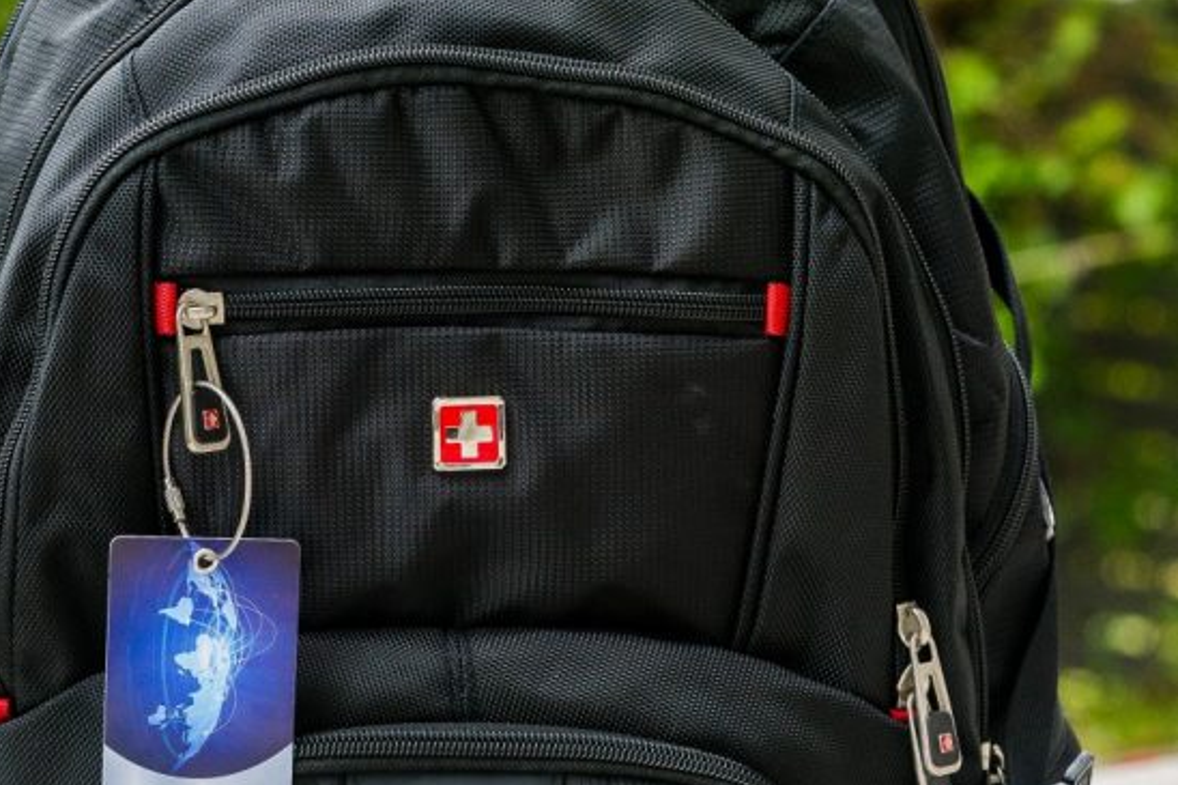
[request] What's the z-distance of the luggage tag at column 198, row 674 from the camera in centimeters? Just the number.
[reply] 111.1
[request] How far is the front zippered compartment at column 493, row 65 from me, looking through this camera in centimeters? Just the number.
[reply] 110.6
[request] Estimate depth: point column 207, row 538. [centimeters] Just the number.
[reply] 111.5
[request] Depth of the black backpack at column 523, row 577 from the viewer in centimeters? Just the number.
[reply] 111.7
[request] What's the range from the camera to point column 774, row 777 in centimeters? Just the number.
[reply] 111.5
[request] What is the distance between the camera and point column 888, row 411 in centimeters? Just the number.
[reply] 112.9
